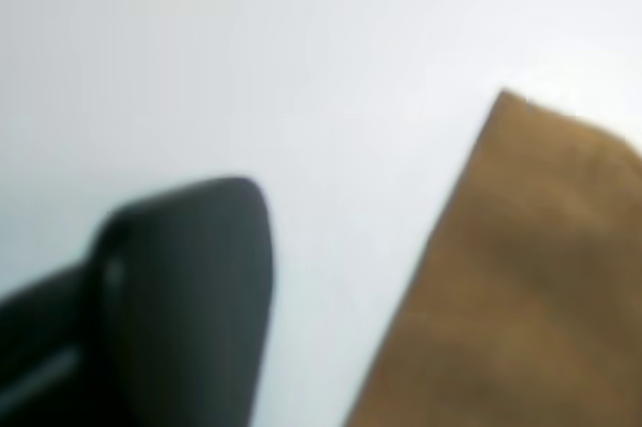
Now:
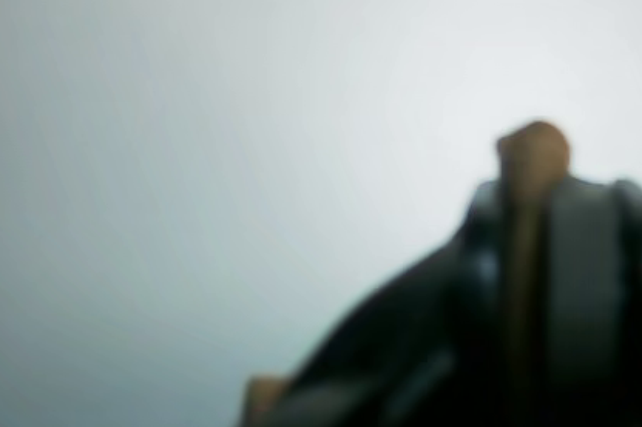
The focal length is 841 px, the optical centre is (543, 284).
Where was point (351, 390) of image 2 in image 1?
on the gripper
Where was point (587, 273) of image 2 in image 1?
moved
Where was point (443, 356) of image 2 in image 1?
on the gripper
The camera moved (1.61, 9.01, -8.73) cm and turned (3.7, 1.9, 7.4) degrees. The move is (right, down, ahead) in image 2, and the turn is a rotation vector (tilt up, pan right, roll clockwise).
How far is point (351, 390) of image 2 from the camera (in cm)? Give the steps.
Same point in image 1: it moves with the camera, so can't triangulate
Depth ≈ 8.2 cm
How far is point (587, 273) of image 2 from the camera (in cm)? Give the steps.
Same point in image 1: it moved, so can't triangulate
Depth ≈ 10.4 cm
